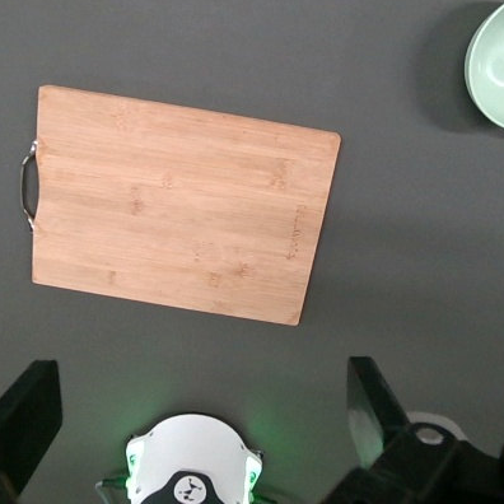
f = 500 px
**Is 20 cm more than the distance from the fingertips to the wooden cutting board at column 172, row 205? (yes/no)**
no

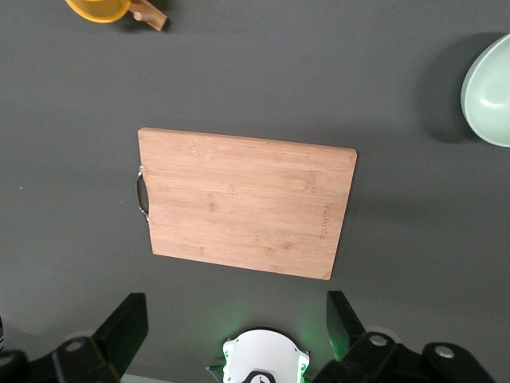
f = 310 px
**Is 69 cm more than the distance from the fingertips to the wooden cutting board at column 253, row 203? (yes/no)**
yes

